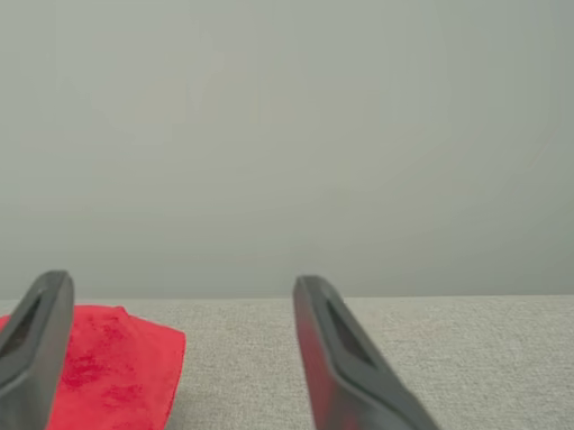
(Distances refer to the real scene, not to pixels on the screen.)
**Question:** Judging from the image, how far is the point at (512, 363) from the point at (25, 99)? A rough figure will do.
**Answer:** roughly 555 millimeters

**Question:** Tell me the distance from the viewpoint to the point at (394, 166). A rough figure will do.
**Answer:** roughly 629 millimeters

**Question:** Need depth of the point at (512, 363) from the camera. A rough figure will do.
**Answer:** roughly 382 millimeters

